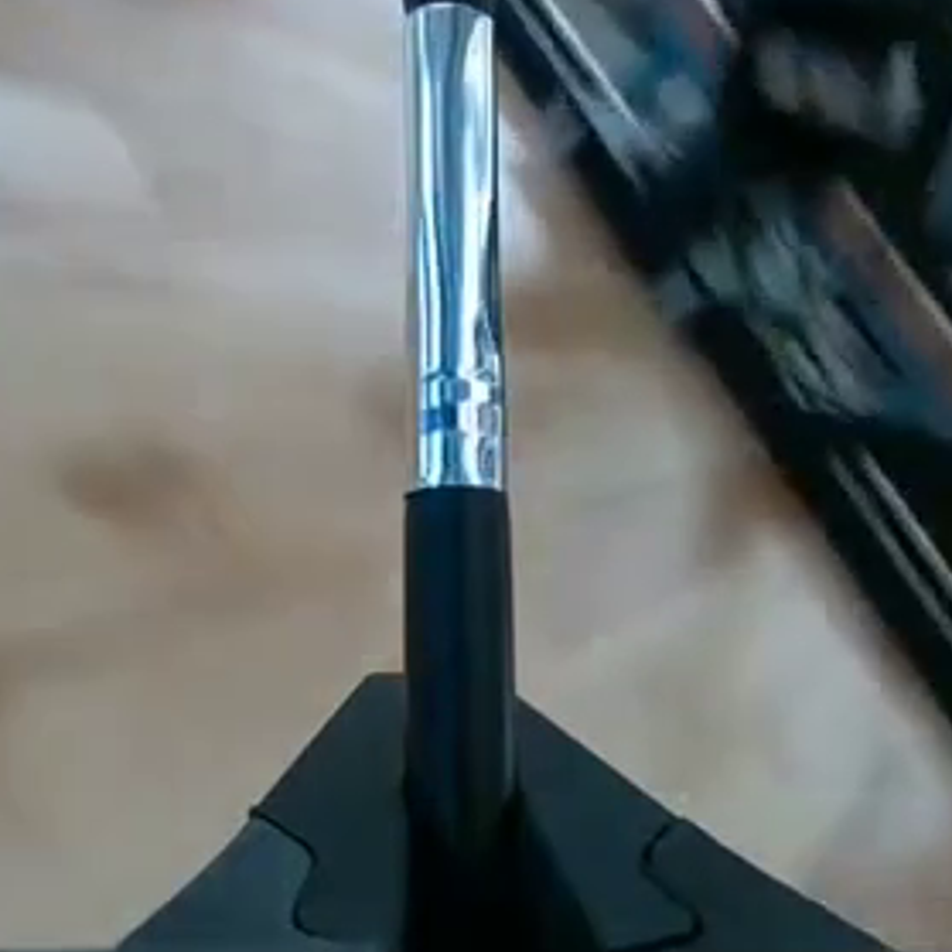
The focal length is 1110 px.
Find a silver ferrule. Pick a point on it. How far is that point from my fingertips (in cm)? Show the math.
Where the fingertips would meet: pixel (445, 735), depth ≈ 11.0 cm
Silver ferrule: pixel (452, 121), depth ≈ 9.0 cm
Forward = object depth - fingertip depth = 9.0 - 11.0 = -2.0 cm
Right of the fingertips ≈ -0.1 cm
Down from the fingertips ≈ -5.3 cm
Total distance = sqrt(forward^2 + right^2 + down^2) = sqrt((-2.0)^2 + (-0.1)^2 + (-5.3)^2) = 5.7 cm
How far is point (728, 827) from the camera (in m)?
0.31
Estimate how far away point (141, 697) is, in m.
0.19
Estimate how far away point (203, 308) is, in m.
0.26
